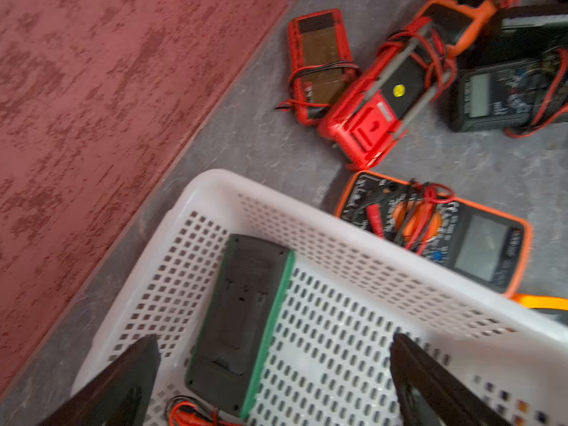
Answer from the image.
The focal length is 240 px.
Which direction, left or right, aligns the end effector with the green-edged multimeter?
=> left
Left or right: where is the basket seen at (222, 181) relative to the jaws?
=> left
What's the remaining forward stroke to the basket? No need to be exact. Say it as you would aloud.
=> seventeen centimetres
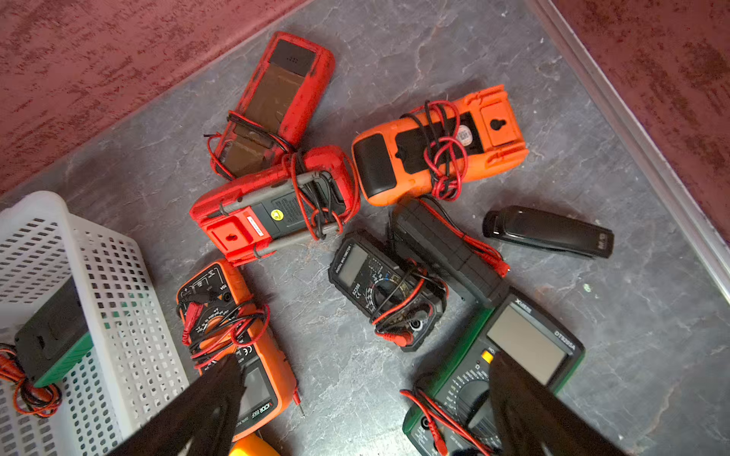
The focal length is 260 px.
Which direction, left or right, aligns the end effector with the green meter seen at (524, 344)?
=> right
Left or right: where is the face-down orange meter seen at (438, 145) relative to the jaws?
=> right
What's the remaining forward stroke to the green meter seen at (524, 344)? No need to be exact. Say it as you would aloud.
=> eleven centimetres
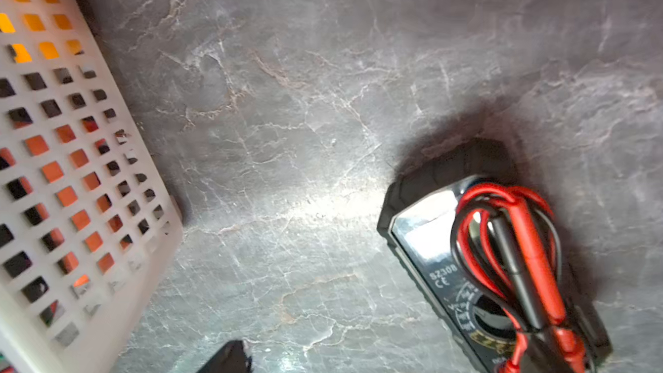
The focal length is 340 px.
Which direction, left or right, aligns the end effector with the black multimeter seen at (431, 246)?
=> right
What's the remaining forward stroke to the black multimeter seen at (431, 246)? No need to be exact. Say it as you would aloud.
=> six centimetres
